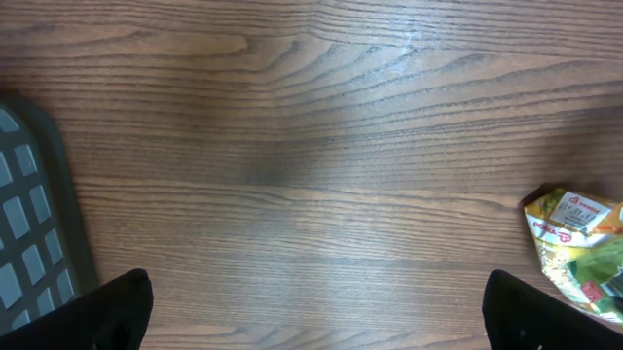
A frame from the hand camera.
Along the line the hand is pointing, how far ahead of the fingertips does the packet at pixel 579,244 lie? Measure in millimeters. ~135 millimetres
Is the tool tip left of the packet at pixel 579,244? Yep
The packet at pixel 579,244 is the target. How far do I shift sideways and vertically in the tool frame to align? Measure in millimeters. 218 millimetres to the right, 91 millimetres down
